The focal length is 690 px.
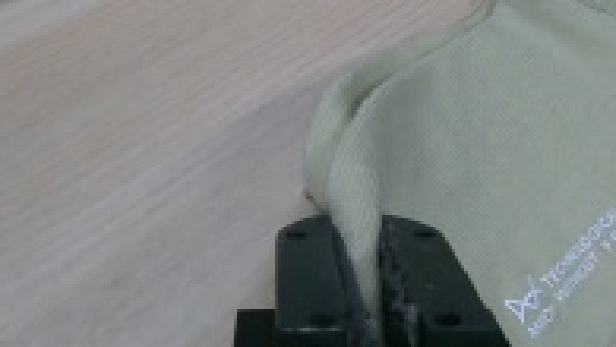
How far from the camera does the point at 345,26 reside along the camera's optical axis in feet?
0.61

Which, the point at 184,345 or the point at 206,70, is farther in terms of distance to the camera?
the point at 206,70

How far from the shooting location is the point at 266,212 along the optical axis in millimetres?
154

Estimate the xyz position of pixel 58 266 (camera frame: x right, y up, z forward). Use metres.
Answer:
(-0.051, -0.019, 0.138)

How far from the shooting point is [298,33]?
0.18 m

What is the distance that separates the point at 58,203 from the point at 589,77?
0.459 feet

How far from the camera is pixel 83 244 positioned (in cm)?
14.1

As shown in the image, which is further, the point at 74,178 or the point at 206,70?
the point at 206,70

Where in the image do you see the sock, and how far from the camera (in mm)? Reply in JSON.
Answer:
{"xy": [595, 130], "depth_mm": 180}

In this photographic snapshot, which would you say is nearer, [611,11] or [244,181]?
[244,181]

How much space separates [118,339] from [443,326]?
0.267 ft

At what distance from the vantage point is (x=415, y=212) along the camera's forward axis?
5.86 inches

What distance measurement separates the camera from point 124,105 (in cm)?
15.9

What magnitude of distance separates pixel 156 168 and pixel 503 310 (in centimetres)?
8.2

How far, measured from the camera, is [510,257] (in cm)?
15.5

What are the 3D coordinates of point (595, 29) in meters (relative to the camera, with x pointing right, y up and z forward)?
(0.080, 0.040, 0.196)

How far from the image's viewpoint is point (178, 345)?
0.14 meters
